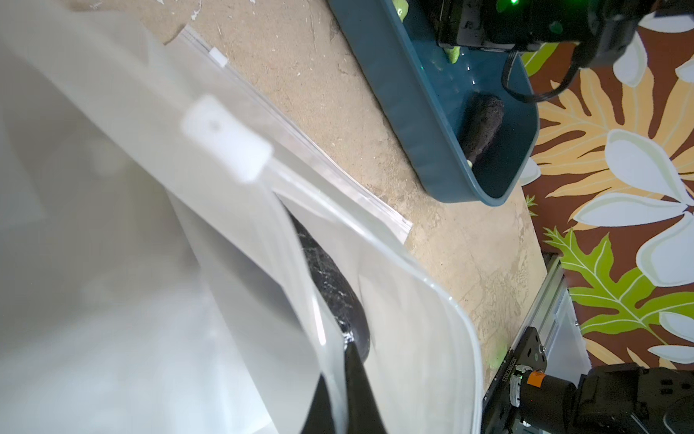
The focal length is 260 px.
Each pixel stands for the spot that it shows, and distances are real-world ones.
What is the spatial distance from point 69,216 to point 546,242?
2.373 feet

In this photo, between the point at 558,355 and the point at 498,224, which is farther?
the point at 558,355

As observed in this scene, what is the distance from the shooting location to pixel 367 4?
8.95 inches

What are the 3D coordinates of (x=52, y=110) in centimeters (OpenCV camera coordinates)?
(-15.9, -5.4, 13.8)

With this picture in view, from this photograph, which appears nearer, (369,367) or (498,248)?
(369,367)

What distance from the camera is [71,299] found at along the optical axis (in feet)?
0.443

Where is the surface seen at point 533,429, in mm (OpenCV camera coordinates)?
(261, 278, 369)

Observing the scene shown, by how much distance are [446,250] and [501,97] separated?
0.241 m

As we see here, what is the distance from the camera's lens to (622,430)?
0.268 metres

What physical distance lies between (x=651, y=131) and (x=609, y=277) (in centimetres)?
25.8

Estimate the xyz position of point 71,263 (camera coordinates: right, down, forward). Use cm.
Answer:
(-14.6, 2.3, 13.6)

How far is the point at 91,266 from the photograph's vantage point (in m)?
0.141

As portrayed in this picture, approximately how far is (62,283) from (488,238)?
450mm

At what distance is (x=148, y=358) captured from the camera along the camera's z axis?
15.0 cm

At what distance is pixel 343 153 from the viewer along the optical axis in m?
0.252

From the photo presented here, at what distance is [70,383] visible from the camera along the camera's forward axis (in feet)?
0.432

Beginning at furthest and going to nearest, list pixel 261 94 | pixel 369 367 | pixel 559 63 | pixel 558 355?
pixel 558 355 → pixel 559 63 → pixel 261 94 → pixel 369 367

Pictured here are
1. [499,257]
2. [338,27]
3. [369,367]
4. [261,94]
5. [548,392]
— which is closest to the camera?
[369,367]

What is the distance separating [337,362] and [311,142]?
0.185m

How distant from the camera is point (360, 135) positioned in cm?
26.8

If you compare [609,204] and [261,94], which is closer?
[261,94]

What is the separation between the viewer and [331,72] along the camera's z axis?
255 millimetres

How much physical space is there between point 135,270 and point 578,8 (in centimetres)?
32.2
